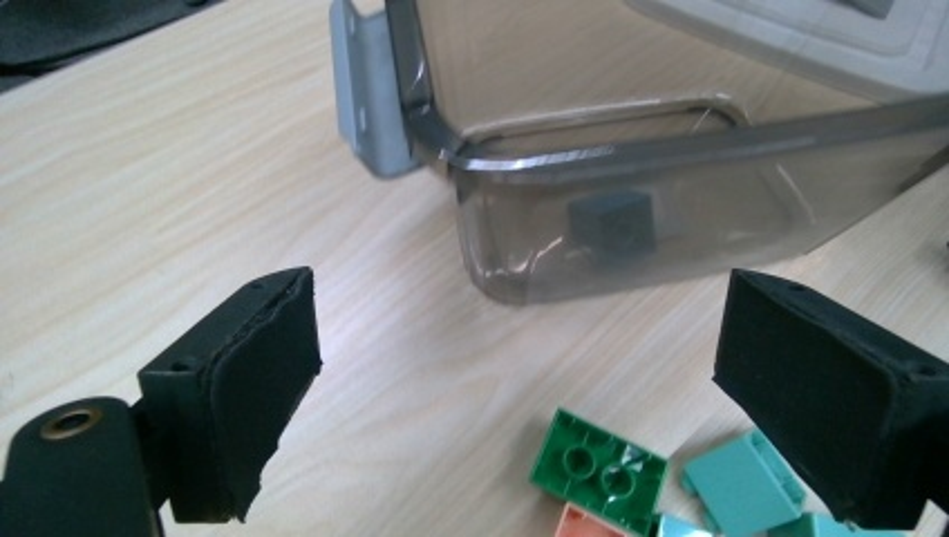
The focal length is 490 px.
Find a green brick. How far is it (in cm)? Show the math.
Pixel: (598, 466)
Edges: (542, 445), (657, 500)
Size in the image = √((657 − 542)² + (500 − 445)²) = 127 px
Actual size ≈ 4.8 cm
Distance = focal length × actual size / size in the image = 490 × 4.8 / 127 = 18.5 cm
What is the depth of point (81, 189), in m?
0.29
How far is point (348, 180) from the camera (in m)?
0.29
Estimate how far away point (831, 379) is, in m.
0.07
